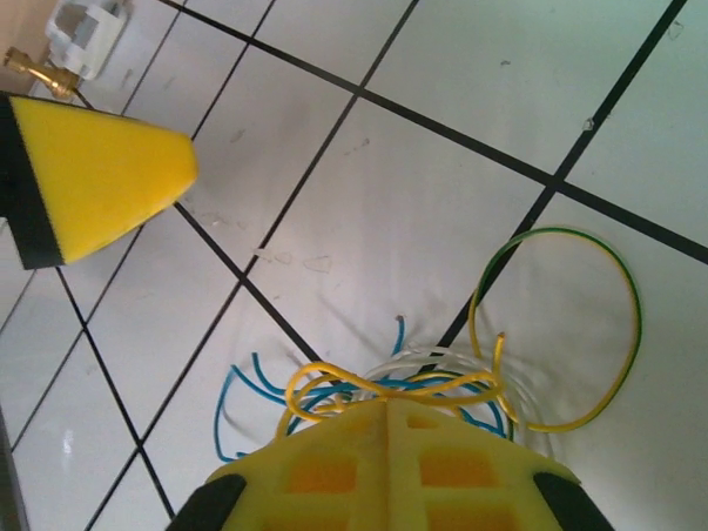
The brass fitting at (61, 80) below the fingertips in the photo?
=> no
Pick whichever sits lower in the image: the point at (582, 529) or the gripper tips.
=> the point at (582, 529)
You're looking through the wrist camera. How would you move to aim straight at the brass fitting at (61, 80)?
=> left by 265 millimeters, up by 32 millimeters
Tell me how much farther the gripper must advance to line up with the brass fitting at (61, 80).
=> around 339 millimeters
